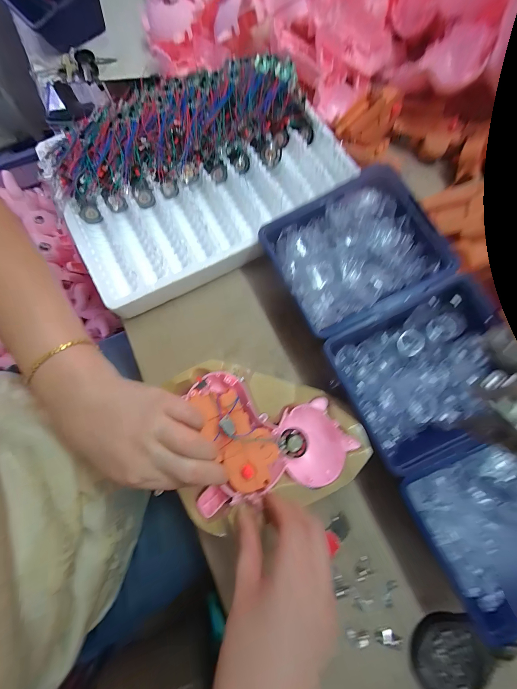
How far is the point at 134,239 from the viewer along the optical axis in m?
0.323

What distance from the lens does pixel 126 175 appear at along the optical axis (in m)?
0.309

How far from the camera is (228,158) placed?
323mm

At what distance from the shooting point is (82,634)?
9.09 inches

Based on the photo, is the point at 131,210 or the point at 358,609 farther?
the point at 131,210

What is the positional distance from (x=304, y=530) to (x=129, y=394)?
17.0 cm

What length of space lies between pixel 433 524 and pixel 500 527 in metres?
0.059

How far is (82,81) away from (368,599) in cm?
76.8

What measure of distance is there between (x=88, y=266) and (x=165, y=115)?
0.203 m

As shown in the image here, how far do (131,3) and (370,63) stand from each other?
0.399 metres

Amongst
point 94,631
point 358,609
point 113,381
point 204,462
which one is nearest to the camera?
point 204,462

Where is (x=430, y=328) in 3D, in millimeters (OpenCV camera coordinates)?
(181, -17, 264)

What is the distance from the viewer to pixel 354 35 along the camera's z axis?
13.57 inches

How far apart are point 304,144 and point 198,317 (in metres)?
0.266

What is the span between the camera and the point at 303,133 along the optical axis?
0.333m

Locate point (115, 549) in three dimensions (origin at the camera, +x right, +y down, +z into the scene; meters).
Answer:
(-0.149, 0.212, 0.260)

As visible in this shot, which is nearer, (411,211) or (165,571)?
(411,211)

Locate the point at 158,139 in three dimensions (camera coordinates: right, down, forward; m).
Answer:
(-0.121, -0.249, 0.303)

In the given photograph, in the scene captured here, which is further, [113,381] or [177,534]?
[177,534]

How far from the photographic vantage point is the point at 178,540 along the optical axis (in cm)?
31.9

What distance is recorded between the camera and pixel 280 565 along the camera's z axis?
0.552ft

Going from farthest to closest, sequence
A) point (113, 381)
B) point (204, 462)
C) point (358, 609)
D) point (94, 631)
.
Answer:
point (94, 631) > point (358, 609) > point (113, 381) > point (204, 462)

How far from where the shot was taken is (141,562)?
0.304m
